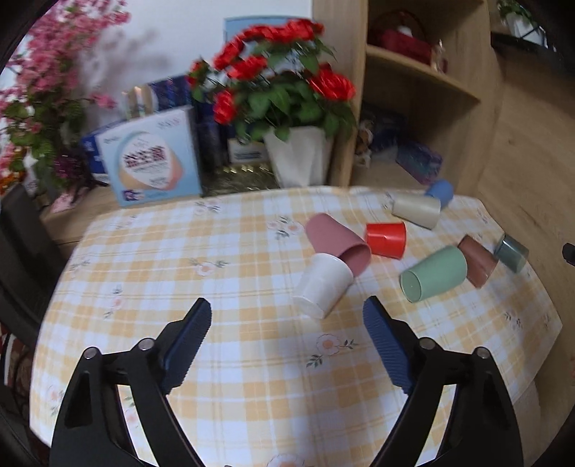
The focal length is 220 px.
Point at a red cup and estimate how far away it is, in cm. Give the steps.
Position in the image: (386, 239)
Edge pixels: (385, 222), (385, 257)
Size in pixels = 257 - 222 = 35 px
Real size: about 5.7 cm
Depth = focal length * real size / size in pixels = 220 * 5.7 / 35 = 35.8 cm
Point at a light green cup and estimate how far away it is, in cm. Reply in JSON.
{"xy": [433, 274], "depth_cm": 26.4}
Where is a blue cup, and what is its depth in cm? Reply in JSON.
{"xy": [440, 192], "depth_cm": 45.4}
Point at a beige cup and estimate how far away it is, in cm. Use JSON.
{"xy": [417, 208], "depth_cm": 40.5}
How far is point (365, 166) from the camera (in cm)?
70.1
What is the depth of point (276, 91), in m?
0.287
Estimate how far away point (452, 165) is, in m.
0.539
